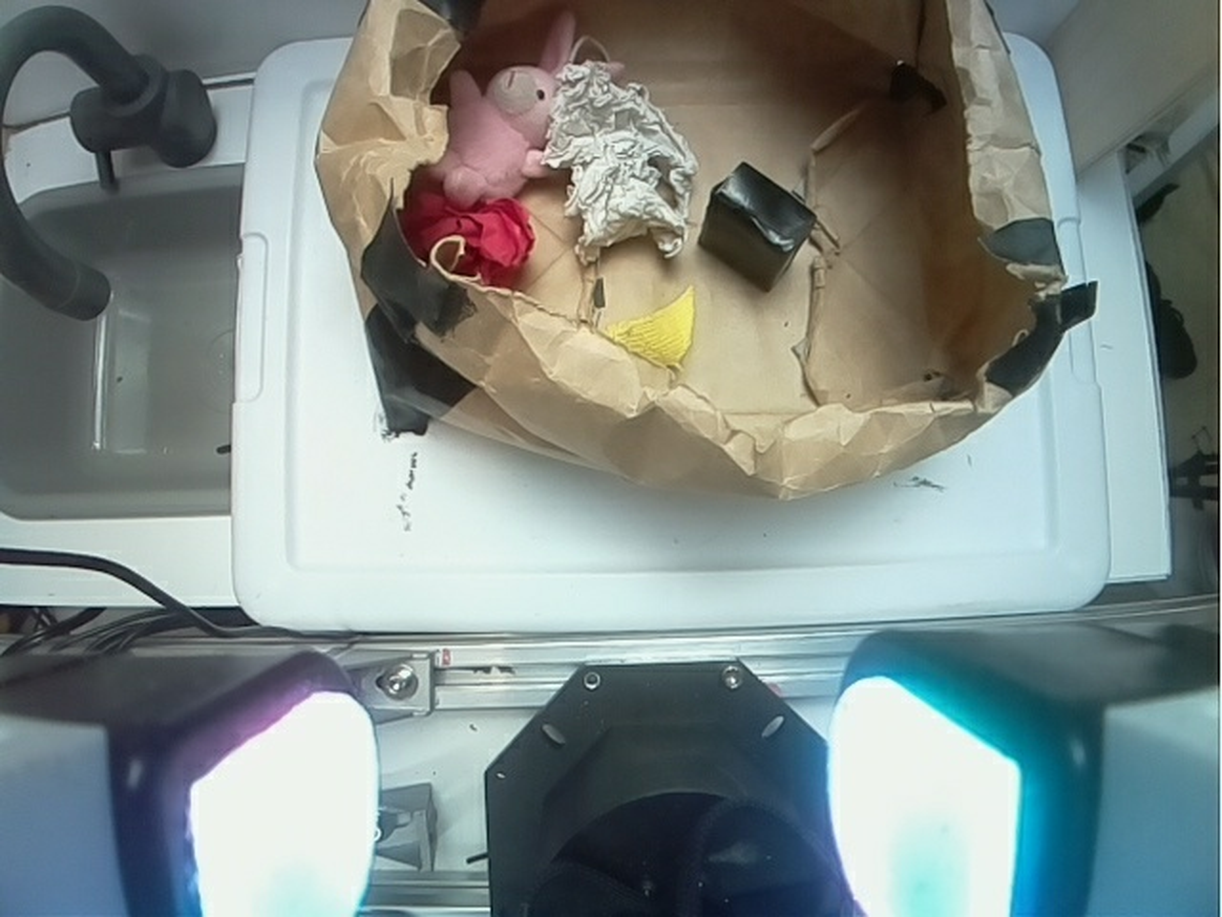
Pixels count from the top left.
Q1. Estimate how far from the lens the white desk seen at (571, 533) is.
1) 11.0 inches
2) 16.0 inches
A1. 1) 11.0 inches

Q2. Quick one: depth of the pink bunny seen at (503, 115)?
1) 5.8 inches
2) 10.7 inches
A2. 2) 10.7 inches

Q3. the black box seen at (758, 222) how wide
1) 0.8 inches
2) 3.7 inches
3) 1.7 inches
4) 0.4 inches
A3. 3) 1.7 inches

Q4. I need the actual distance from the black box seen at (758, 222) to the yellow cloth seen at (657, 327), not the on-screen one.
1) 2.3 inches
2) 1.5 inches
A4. 1) 2.3 inches

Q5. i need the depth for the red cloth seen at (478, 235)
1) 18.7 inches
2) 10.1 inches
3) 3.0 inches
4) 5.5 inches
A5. 2) 10.1 inches

